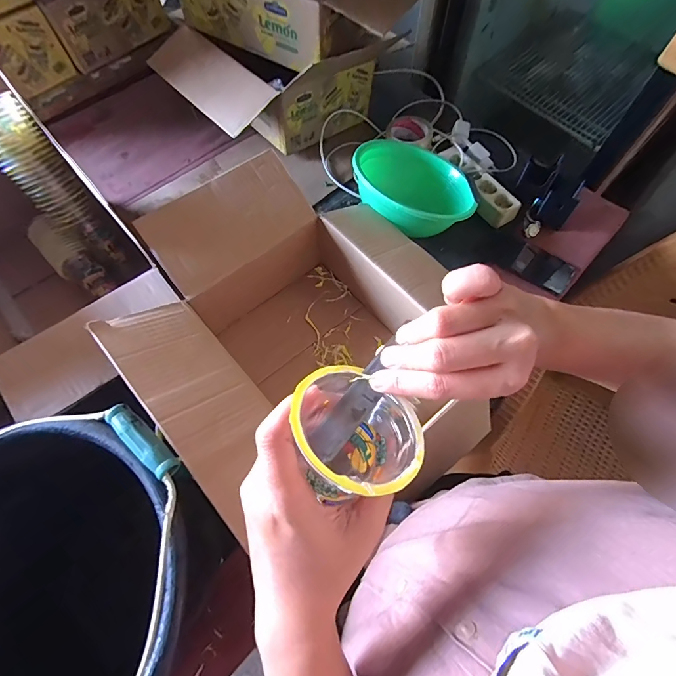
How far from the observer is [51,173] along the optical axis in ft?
1.805

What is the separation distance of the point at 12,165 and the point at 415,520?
0.681 m

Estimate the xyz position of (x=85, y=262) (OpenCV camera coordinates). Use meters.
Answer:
(-0.416, -0.125, 0.630)

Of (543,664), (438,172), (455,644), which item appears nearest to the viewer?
(543,664)

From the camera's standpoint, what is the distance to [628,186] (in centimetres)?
109.2

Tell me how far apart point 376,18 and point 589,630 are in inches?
36.88

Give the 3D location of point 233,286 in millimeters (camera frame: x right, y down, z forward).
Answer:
(-158, -79, 574)

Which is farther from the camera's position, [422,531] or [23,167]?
[23,167]

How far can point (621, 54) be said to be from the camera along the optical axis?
2.817 feet

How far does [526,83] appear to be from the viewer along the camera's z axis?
0.942 m

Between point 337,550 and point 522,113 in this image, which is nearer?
point 337,550

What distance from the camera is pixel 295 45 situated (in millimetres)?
696

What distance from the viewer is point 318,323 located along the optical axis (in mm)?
641

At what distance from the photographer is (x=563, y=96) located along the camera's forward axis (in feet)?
3.035

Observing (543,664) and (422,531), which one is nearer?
(543,664)

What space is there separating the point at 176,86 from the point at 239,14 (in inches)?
7.05

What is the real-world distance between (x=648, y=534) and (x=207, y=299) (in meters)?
0.524

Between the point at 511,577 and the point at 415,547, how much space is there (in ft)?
0.329

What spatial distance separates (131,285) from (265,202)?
22.1cm

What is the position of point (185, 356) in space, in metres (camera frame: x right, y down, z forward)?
(-0.182, 0.022, 0.456)

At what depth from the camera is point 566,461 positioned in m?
0.955

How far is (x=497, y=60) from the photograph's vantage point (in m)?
0.931

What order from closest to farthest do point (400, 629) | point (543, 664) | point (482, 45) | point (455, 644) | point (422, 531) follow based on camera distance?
point (543, 664) → point (455, 644) → point (400, 629) → point (422, 531) → point (482, 45)
